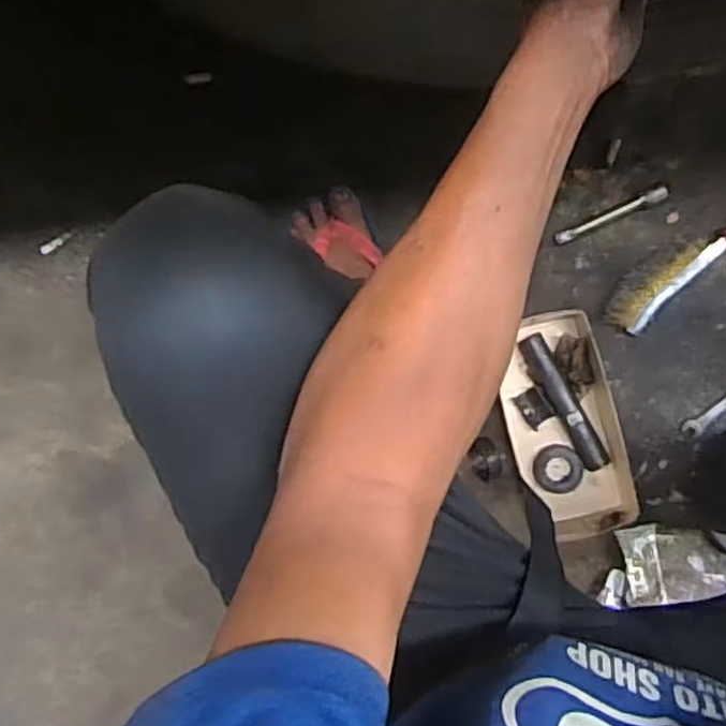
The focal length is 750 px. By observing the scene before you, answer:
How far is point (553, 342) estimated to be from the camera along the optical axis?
2.586ft

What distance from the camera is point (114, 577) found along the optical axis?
0.843m

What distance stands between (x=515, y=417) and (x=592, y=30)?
1.607ft

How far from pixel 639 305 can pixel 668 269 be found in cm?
4.8

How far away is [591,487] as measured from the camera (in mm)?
800

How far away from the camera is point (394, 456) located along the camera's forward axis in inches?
12.91

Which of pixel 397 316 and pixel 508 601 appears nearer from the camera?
pixel 397 316

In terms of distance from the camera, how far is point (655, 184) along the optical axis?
77.8 centimetres

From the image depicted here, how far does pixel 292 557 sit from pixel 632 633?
285mm

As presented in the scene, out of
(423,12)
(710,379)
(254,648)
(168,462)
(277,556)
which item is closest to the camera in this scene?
(254,648)

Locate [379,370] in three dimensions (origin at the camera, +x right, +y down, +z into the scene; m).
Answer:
(0.007, 0.003, 0.334)

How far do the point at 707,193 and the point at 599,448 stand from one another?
0.955 feet

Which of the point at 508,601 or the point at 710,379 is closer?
the point at 508,601

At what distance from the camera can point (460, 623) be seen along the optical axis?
0.419 meters

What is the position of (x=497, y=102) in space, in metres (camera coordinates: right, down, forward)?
(0.066, -0.127, 0.363)

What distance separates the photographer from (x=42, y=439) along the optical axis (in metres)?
0.834

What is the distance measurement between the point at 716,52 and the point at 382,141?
0.365m

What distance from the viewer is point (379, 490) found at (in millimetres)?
321

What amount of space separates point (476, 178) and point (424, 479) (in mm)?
146

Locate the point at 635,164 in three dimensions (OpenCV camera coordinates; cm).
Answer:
(29.1, -21.2, 79.1)

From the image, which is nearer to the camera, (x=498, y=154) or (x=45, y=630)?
(x=498, y=154)

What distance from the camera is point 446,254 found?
1.151 ft

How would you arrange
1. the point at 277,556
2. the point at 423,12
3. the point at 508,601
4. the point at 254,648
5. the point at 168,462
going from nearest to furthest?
1. the point at 254,648
2. the point at 277,556
3. the point at 168,462
4. the point at 508,601
5. the point at 423,12
